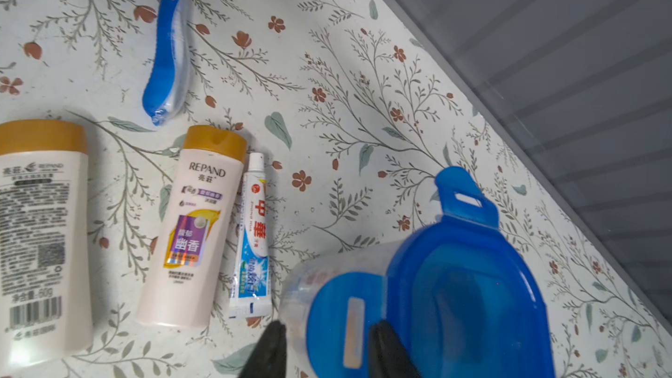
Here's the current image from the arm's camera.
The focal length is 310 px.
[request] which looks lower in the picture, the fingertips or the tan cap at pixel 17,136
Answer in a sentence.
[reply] In the picture, the fingertips appear lower than the tan cap at pixel 17,136.
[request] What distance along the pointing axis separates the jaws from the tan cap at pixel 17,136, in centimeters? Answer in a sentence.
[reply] Measured along the approach axis, the fingertips are short of the tan cap at pixel 17,136 by 9.3 cm.
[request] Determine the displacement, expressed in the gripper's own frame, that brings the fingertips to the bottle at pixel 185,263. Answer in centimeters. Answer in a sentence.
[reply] In the gripper's own frame, the offset from the fingertips to the bottle at pixel 185,263 is 8.8 cm left, 4.6 cm down and 7.8 cm forward.
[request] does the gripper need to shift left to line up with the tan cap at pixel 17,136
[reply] Yep.
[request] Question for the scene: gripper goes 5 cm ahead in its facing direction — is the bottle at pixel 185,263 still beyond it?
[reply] Yep.
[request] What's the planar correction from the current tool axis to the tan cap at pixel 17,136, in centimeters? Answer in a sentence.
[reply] In the gripper frame, pointing the fingers straight at the tan cap at pixel 17,136 calls for a shift of 17.1 cm left and 2.3 cm up.
